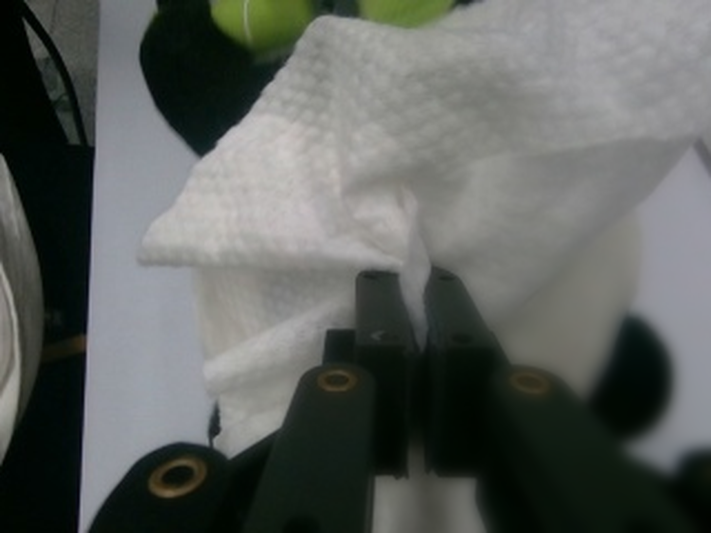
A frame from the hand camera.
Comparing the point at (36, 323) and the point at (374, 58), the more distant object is the point at (36, 323).
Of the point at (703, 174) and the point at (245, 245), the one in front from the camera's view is the point at (245, 245).
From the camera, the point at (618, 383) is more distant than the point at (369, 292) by 10.7 cm.
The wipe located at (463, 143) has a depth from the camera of 8.9 cm.
